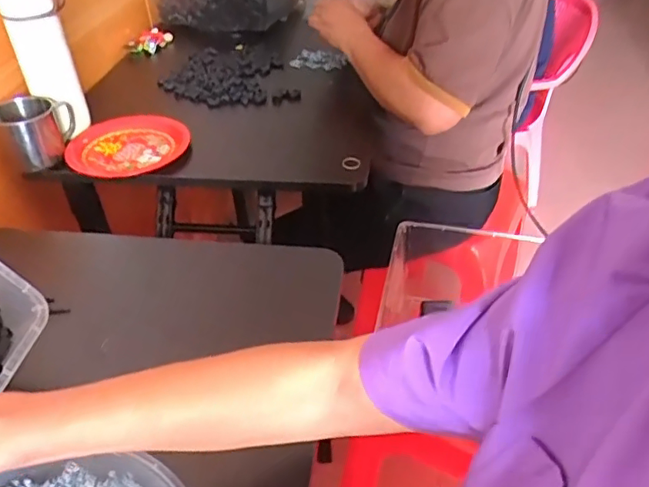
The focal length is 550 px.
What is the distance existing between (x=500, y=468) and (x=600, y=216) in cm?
13.9

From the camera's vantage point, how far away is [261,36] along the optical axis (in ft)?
3.877

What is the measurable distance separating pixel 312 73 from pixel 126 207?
19.58 inches

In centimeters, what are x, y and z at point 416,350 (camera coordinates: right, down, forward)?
(5.0, 5.8, 30.1)

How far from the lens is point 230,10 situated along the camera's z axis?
1.160 metres

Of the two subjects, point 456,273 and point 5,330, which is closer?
point 5,330

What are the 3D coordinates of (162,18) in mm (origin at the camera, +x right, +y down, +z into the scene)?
(-354, -492, 1219)

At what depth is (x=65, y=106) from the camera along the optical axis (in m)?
0.791

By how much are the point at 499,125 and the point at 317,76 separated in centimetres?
33.8

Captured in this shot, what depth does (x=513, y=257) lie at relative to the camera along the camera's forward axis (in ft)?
3.684

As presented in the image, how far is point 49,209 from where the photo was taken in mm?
803

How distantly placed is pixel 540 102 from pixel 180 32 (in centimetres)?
113.6

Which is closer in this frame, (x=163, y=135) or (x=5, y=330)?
(x=5, y=330)

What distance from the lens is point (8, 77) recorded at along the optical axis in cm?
79.2

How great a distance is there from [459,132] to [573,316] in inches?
27.80

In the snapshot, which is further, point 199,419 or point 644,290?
point 199,419

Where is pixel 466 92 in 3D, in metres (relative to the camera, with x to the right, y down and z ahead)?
(0.220, -0.232, 0.850)

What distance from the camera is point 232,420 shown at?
34.9 centimetres

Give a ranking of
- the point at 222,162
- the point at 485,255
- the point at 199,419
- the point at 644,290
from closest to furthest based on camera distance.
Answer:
1. the point at 644,290
2. the point at 199,419
3. the point at 222,162
4. the point at 485,255

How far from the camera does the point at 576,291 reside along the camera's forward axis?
0.240 m

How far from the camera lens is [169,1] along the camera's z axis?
1.194m

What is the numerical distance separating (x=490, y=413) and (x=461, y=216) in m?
0.764

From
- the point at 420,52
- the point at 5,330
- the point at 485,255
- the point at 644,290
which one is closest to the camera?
the point at 644,290
